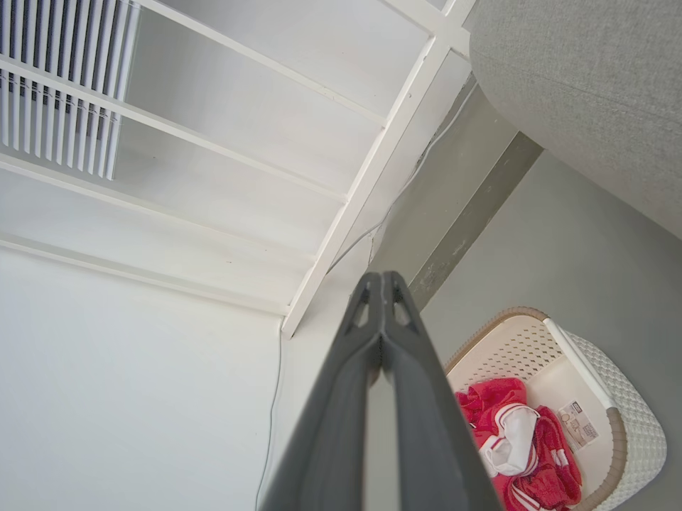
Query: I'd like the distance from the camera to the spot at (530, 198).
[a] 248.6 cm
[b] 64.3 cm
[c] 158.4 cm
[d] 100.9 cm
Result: b
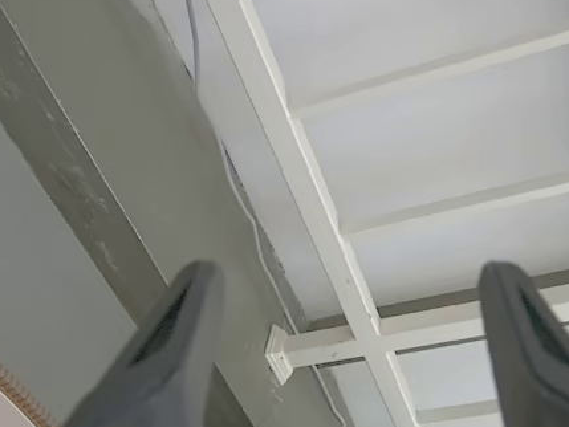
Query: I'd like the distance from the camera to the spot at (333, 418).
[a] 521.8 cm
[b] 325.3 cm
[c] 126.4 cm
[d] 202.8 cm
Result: c
